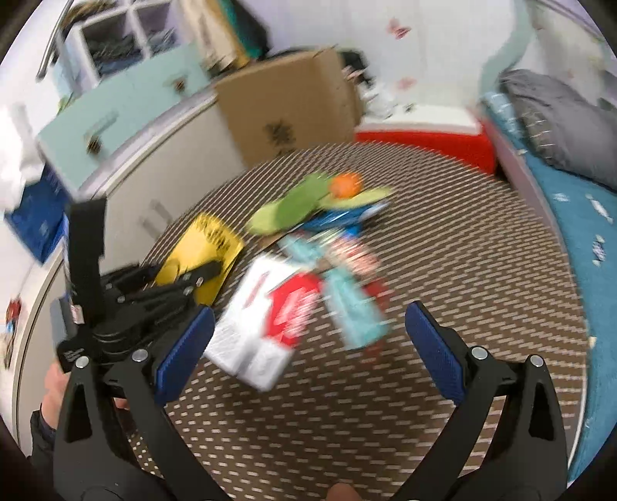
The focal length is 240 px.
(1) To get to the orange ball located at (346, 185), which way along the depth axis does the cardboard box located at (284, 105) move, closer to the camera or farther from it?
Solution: closer
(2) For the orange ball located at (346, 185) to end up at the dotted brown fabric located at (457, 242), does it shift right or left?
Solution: right
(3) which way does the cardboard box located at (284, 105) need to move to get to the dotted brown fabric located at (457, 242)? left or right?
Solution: right
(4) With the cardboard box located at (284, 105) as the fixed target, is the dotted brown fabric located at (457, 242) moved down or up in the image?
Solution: up
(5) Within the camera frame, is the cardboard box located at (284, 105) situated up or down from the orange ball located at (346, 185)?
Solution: up
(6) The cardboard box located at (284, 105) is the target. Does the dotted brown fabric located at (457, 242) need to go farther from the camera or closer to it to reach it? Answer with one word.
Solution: farther
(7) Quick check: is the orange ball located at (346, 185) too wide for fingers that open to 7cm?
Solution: no
